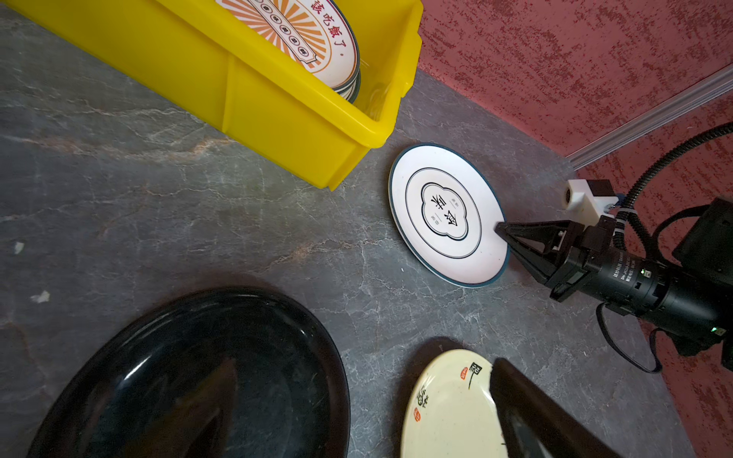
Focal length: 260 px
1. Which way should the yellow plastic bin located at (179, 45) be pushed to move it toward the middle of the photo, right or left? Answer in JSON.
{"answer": "right"}
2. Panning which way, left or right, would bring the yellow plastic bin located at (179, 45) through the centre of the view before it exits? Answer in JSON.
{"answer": "left"}
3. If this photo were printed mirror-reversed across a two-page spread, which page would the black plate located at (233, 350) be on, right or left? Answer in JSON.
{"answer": "right"}
